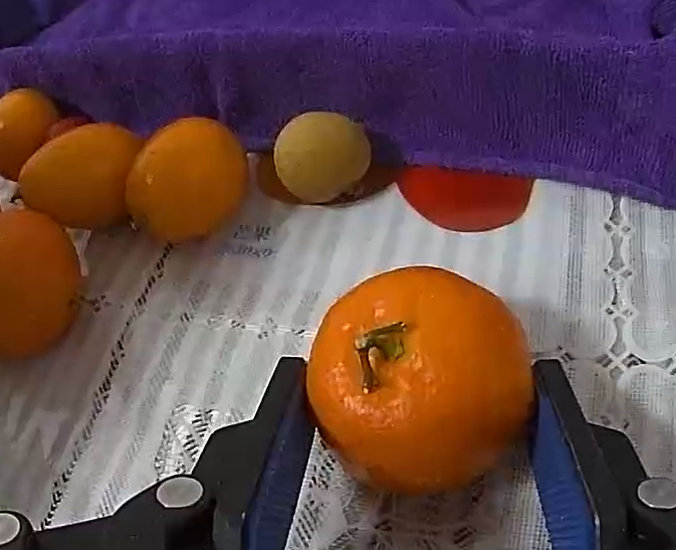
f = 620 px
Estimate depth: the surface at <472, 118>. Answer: I'd estimate 15.4 cm.
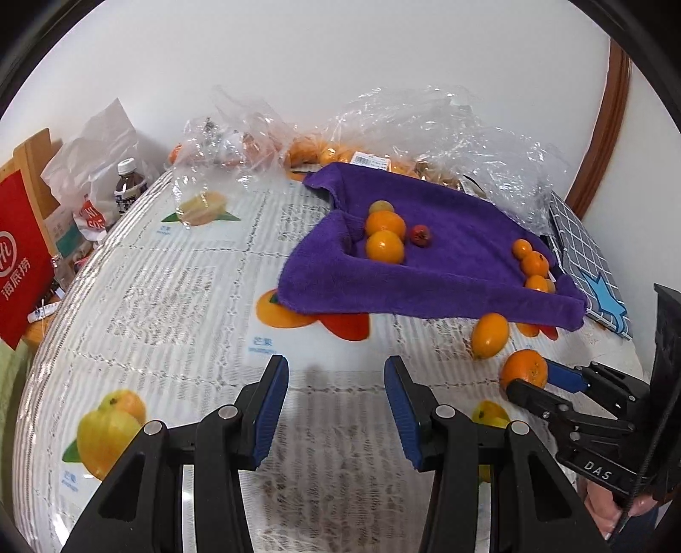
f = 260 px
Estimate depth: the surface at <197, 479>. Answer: I'd estimate 4.8 cm.
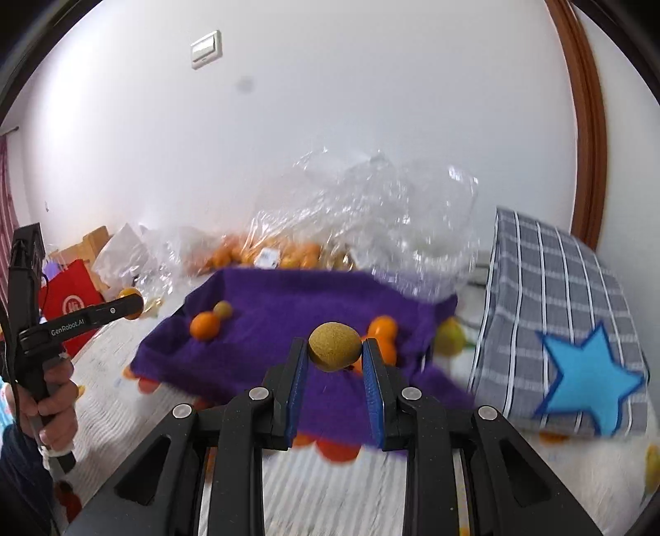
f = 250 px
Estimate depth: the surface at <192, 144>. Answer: I'd estimate 48.0 cm.
